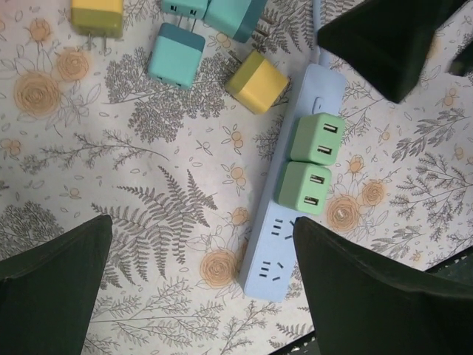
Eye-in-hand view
- Is the green plug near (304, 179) left or right of the fingertips from this viewpoint?
[A] left [B] right
- B
- Which side should the gripper move toward to increase its distance from the light blue power strip?
[A] right [B] left
- B
- Is 8cm forward too far, in the sense that the gripper's fingertips would go past the light blue power strip?
[A] Yes [B] No
- B
- To get the green plug onto the light blue power strip, is the required image direction down or up?
[A] up [B] down
- A
- Picture the gripper moving 6.6cm forward the way it points: would its fingertips end up short of the green plug?
[A] Yes [B] No
- A
